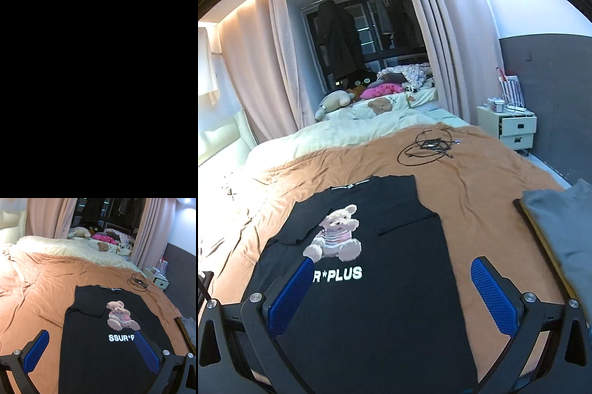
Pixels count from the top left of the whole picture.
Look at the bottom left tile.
the black T-shirt at pixel (98, 351) depth (from camera):
33.2 centimeters
point (96, 369) to the black T-shirt at pixel (98, 351) dist:
7.1 centimeters
point (139, 359) depth value:
33.1 centimeters
point (96, 369) depth value:
27.3 centimeters
point (82, 365) ↔ point (113, 296) distance:
47.0 centimeters
point (113, 296) camera depth:
66.1 centimeters
